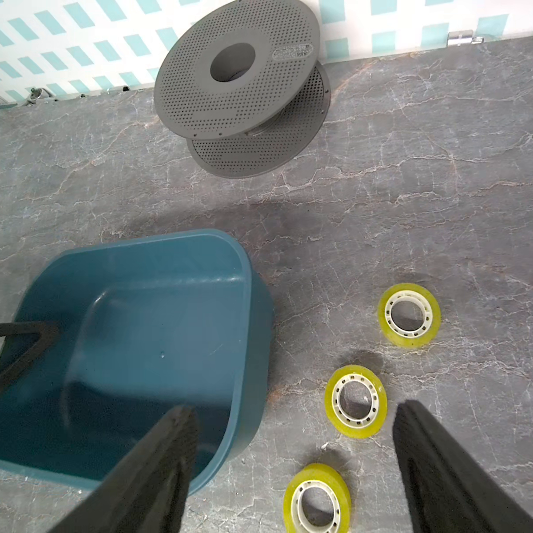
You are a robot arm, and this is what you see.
> If the yellow roll at 359,428 gets towed away from the middle of the image, which side goes last, right or left?
Left.
> If you stood behind the camera looking the way it points, which hand would be on the side of the yellow roll at 359,428: right or left?
Right.
